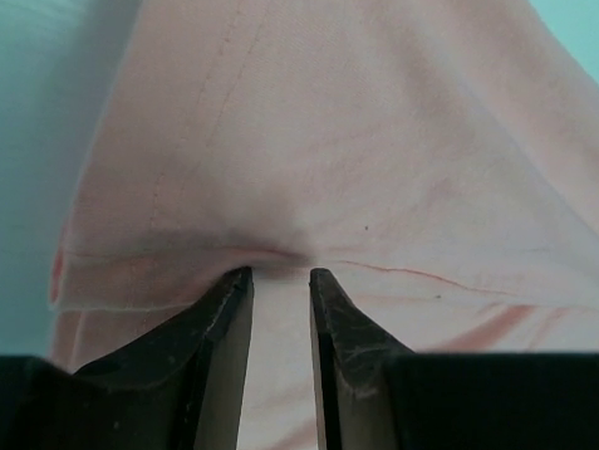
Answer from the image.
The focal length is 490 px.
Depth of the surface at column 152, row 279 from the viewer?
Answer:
The surface at column 152, row 279 is at a depth of 0.141 metres.
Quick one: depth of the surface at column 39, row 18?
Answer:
The surface at column 39, row 18 lies at roughly 0.096 metres from the camera.
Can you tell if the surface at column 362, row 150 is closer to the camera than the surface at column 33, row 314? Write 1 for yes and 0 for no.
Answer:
0
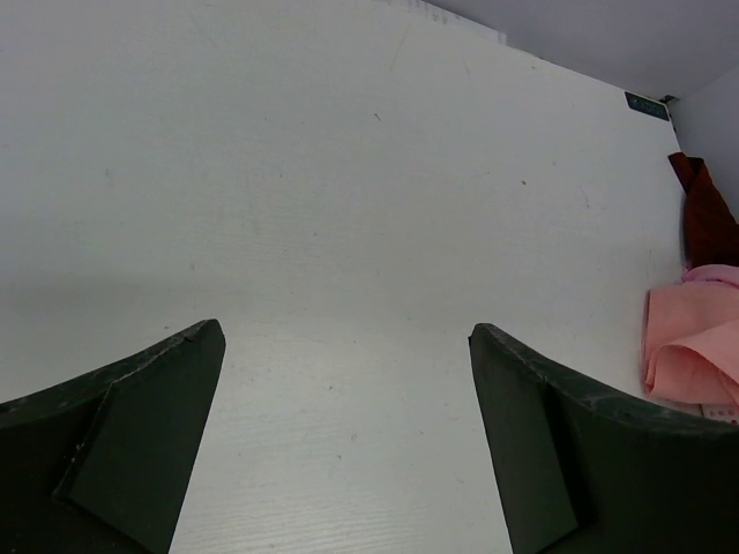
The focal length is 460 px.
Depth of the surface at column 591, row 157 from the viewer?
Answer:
The surface at column 591, row 157 is at a depth of 0.640 metres.
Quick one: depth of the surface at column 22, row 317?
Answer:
The surface at column 22, row 317 lies at roughly 0.303 metres from the camera.
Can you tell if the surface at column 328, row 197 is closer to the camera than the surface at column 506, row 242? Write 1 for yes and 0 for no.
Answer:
1
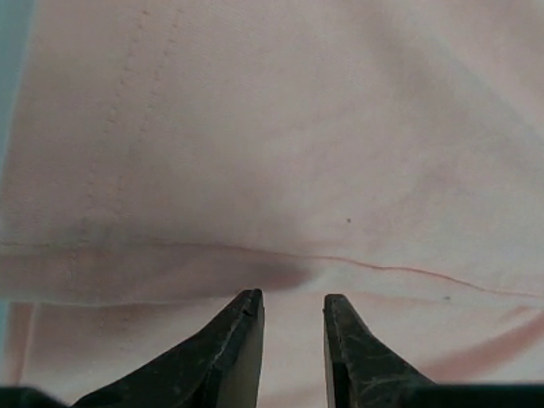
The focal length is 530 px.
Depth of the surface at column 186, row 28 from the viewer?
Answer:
The surface at column 186, row 28 is at a depth of 0.126 metres.
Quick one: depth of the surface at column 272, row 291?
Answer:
The surface at column 272, row 291 lies at roughly 0.167 metres from the camera.
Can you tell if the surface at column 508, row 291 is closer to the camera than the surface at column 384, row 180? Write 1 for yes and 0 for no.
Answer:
0
